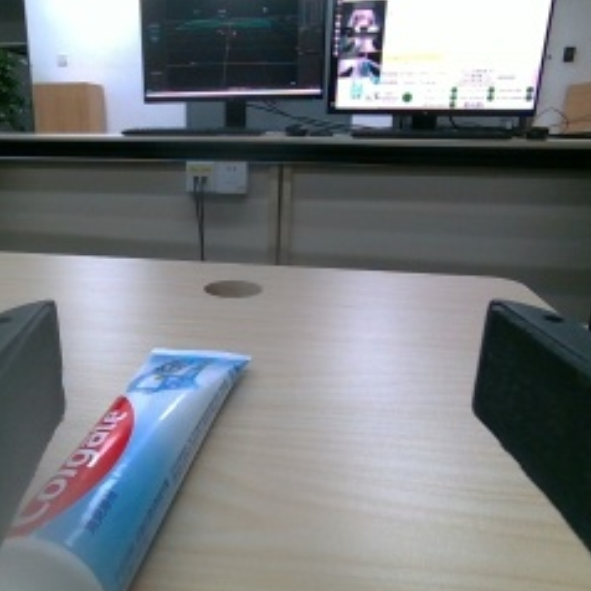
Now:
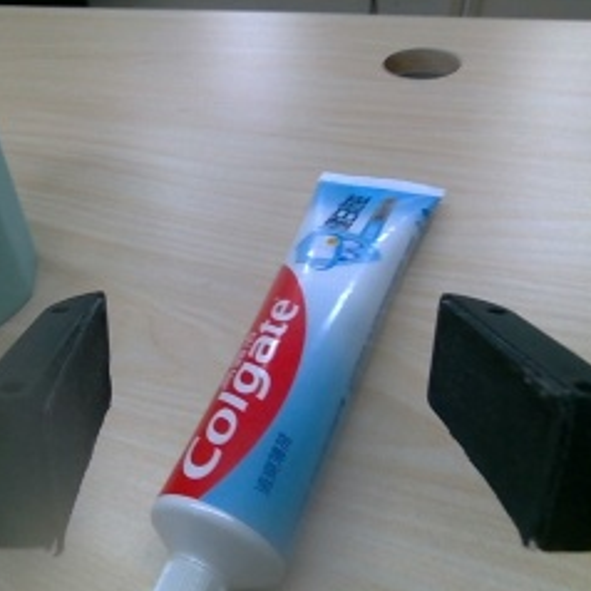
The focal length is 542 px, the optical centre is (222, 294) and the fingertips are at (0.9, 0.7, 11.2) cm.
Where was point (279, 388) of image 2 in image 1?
[107, 461]
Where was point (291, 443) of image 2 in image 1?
[117, 497]
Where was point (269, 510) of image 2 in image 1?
[94, 543]
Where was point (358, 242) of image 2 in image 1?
[180, 378]
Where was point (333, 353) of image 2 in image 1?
[158, 445]
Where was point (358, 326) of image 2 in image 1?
[180, 430]
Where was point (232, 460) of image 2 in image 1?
[59, 508]
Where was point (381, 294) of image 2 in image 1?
[200, 411]
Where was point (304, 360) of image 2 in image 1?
[131, 444]
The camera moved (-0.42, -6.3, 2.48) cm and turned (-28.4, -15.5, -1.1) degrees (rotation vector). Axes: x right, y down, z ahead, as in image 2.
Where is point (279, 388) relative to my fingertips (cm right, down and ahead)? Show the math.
Same point in image 1: (107, 461)
Lens distortion: small
Corrected for the turn = (107, 461) rotated by (28.4, 15.5, 1.1) degrees = (259, 183)
Shift in y = 183 - 388 = -205 px
Pixels from centre = 183 - 294 = -111 px
Depth = (focal length × move down - pixels from centre × move ahead) / shift = (542 × (-6.3) - (-111) × 2.48) / (-205) = (-3414.6 - (-275.28)) / (-205) = -3139.32 / (-205) = 15.3 cm
Right of the camera = (x - centre x) × depth / focal length = (279 - 222) × 15.3 / 542 = 1.6 cm
Down from the camera = (y - centre y) × depth / focal length = (388 - 294) × 15.3 / 542 = 2.7 cm
From the fingertips = (right, down, depth) - fingertips = (1.6, 2.7, 15.3) - (0.9, 0.7, 11.2) = (0.7, 2.0, 4.1) cm
Would the fingertips close on that exact spot? no
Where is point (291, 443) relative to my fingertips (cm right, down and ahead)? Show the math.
Same point in image 1: (117, 497)
Lens distortion: small
Corrected for the turn = (117, 497) rotated by (28.4, 15.5, 1.1) degrees = (269, 216)
Shift in y = 216 - 443 = -227 px
Pixels from centre = 216 - 294 = -78 px
Depth = (focal length × move down - pixels from centre × move ahead) / shift = (542 × (-6.3) - (-78) × 2.48) / (-227) = (-3414.6 - (-193.44)) / (-227) = -3221.16 / (-227) = 14.2 cm
Right of the camera = (x - centre x) × depth / focal length = (291 - 222) × 14.2 / 542 = 1.8 cm
Down from the camera = (y - centre y) × depth / focal length = (443 - 294) × 14.2 / 542 = 3.9 cm
From the fingertips = (right, down, depth) - fingertips = (1.8, 3.9, 14.2) - (0.9, 0.7, 11.2) = (0.9, 3.2, 3.0) cm
Would the fingertips close on that exact spot? no
